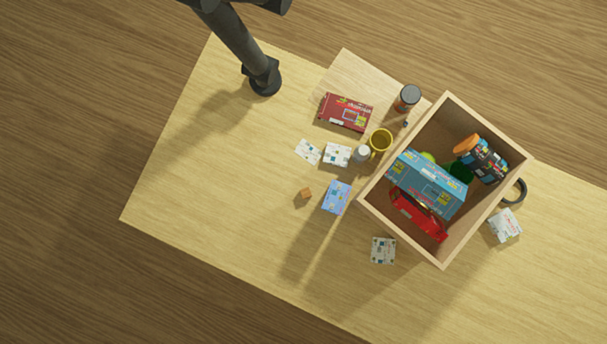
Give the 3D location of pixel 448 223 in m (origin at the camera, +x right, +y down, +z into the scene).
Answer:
(0.470, 0.166, 1.295)

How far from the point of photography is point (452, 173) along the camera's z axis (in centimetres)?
127.8

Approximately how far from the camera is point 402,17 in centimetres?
206.4

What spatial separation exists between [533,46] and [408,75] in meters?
0.65

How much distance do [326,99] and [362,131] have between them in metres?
0.16

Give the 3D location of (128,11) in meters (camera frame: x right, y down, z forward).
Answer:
(-0.932, -0.856, 2.128)

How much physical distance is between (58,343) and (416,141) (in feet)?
6.41

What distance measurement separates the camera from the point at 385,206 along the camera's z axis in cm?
131.2

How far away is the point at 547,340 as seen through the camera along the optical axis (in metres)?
1.25

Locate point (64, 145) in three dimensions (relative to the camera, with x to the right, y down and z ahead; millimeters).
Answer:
(-1240, -135, 2069)

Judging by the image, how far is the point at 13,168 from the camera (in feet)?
6.78

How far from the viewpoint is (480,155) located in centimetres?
110.9

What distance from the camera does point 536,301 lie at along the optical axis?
1.27 meters

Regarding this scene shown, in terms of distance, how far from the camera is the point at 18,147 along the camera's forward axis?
2.08 metres

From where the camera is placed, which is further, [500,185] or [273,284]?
[273,284]

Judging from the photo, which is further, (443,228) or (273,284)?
(273,284)

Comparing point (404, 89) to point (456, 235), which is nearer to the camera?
point (456, 235)

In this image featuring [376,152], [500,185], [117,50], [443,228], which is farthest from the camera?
[117,50]

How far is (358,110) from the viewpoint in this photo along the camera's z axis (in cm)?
132.2

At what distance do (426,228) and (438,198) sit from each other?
0.17 metres

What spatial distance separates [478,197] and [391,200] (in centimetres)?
27.1

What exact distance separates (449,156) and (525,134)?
911 mm

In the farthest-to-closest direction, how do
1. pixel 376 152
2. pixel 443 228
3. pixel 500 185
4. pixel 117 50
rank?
pixel 117 50 → pixel 376 152 → pixel 443 228 → pixel 500 185
